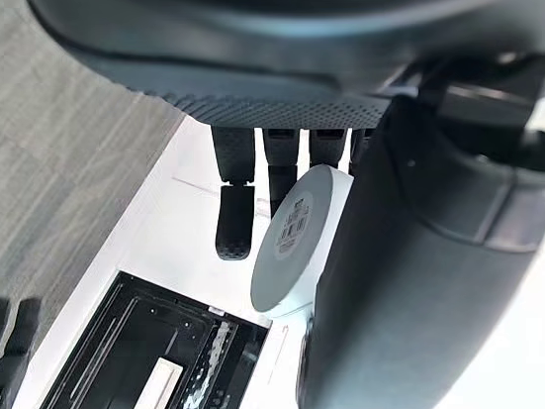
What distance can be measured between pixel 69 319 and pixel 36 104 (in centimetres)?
71.9

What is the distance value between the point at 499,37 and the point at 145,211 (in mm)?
1287

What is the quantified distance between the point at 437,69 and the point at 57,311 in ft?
4.48

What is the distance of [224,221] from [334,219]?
0.226 feet

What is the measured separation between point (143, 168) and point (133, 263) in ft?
1.24

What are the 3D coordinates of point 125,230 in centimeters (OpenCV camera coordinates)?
(-55.9, 10.0, 119.5)

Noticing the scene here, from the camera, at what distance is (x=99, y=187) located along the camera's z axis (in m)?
1.08

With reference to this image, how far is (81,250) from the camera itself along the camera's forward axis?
1.10 m

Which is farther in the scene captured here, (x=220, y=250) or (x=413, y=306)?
(x=220, y=250)

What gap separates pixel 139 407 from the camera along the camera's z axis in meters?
0.72

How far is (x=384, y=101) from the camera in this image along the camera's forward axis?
68 millimetres

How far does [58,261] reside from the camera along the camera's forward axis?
103.1 centimetres

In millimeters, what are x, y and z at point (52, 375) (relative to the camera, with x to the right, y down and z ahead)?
(-725, 569, 1031)

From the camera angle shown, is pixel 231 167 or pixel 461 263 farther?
pixel 231 167

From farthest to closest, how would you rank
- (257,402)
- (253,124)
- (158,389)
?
(257,402) → (158,389) → (253,124)

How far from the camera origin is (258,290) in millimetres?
119

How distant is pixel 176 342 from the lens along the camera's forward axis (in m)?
1.03

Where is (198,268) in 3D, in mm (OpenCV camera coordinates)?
(-269, 238, 1116)

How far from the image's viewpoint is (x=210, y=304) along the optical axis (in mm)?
1066

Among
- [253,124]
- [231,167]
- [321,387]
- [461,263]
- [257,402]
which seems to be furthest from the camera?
[257,402]

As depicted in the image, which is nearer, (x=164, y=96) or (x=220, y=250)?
(x=164, y=96)

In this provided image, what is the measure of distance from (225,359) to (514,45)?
111.8 centimetres

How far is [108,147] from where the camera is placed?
1056 millimetres
